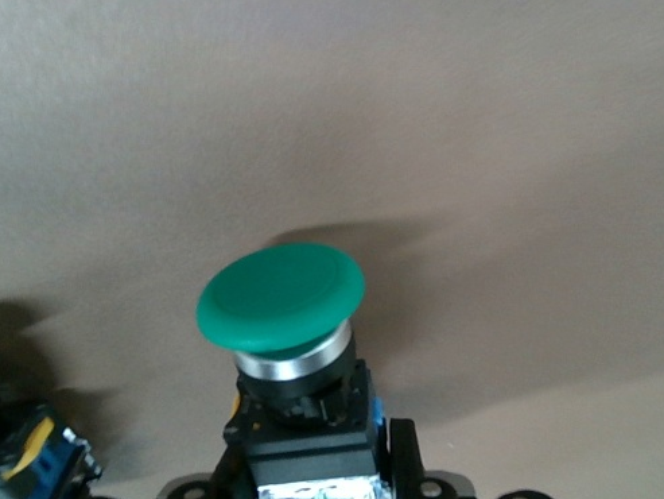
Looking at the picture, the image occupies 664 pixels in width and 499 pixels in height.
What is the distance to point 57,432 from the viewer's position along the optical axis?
0.166m

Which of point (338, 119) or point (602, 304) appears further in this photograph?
point (602, 304)

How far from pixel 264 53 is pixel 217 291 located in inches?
2.15

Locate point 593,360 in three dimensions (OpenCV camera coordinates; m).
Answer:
(0.082, 0.035, 0.159)

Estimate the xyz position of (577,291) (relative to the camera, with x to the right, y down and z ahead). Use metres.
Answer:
(0.071, 0.012, 0.147)

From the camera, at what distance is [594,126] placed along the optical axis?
0.125 meters

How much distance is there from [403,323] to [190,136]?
0.078 meters

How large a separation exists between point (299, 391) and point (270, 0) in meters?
0.085

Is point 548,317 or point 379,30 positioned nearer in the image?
point 379,30

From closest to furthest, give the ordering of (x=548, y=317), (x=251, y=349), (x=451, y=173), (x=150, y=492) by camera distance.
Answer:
(x=251, y=349)
(x=451, y=173)
(x=548, y=317)
(x=150, y=492)

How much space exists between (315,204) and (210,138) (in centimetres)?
3.0

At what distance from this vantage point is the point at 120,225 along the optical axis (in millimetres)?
139

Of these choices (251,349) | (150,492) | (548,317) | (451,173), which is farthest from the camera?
(150,492)

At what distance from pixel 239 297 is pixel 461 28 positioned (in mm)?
77

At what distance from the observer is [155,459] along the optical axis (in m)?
0.181

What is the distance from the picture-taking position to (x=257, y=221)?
0.454 ft

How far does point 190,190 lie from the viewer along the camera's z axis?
0.441ft

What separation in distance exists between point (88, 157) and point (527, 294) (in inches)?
4.83

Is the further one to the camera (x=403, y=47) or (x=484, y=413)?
(x=484, y=413)

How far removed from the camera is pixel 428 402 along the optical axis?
16.8 centimetres

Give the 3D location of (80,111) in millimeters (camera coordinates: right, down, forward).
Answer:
(-59, -32, 125)

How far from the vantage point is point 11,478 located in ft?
0.496

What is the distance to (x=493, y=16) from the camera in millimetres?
114
